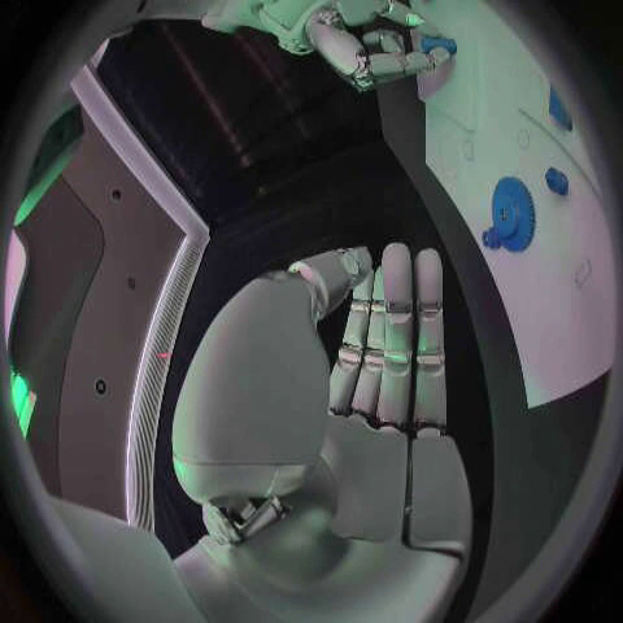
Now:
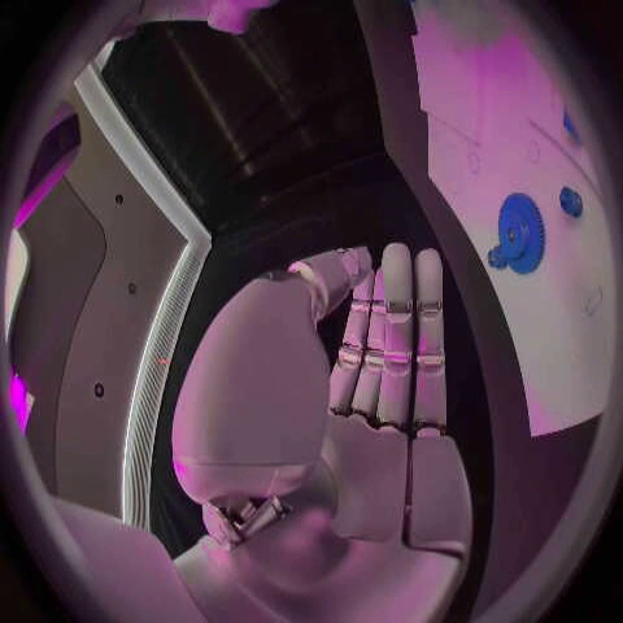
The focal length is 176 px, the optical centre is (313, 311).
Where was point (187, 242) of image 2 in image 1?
[185, 235]
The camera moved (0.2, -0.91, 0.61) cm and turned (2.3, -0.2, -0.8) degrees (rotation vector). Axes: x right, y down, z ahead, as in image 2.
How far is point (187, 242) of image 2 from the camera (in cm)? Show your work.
Match in image 1: (185, 235)
Lens distortion: too large to triangulate
Estimated depth ≈ 163.6 cm
